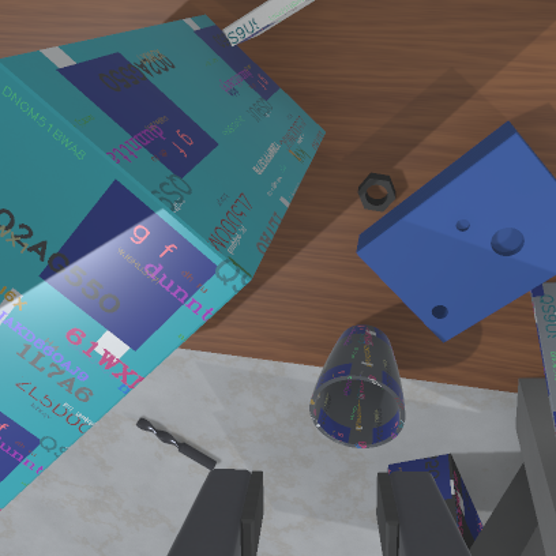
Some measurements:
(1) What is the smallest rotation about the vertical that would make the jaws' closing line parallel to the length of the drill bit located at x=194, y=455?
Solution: approximately 34°
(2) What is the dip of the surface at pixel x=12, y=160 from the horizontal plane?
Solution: approximately 0°
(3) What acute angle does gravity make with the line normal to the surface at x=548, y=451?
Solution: approximately 90°
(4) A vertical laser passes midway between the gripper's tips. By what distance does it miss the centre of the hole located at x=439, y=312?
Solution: approximately 10cm
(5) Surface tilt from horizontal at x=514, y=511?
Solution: approximately 90°
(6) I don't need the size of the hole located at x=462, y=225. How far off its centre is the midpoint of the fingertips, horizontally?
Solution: approximately 6cm
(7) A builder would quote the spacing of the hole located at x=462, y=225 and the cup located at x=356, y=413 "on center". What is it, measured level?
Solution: approximately 12cm
